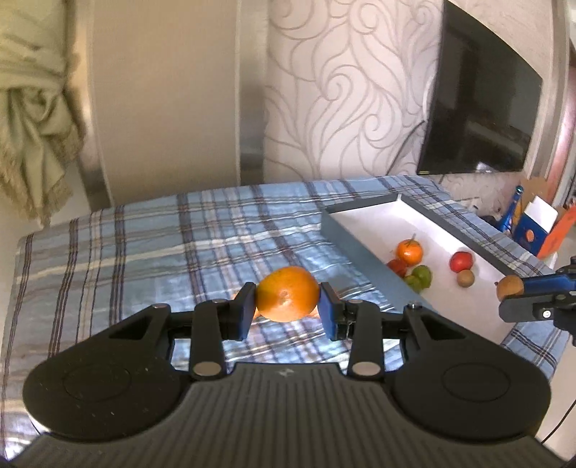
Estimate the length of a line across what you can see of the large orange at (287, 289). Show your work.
Actual span ≈ 3.0 cm
Edge pixels: (287, 266), (287, 321)
Apparent span = 321 - 266 = 55 px
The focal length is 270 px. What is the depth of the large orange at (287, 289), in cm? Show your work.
Depth = focal length * actual span / apparent span = 270 * 3.0 / 55 = 14.7 cm
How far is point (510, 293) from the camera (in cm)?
12.9
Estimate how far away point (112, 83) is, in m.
0.36
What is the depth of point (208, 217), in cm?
40.3
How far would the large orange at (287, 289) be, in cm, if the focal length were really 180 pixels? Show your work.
Depth = focal length * actual span / apparent span = 180 * 3.0 / 55 = 9.8 cm
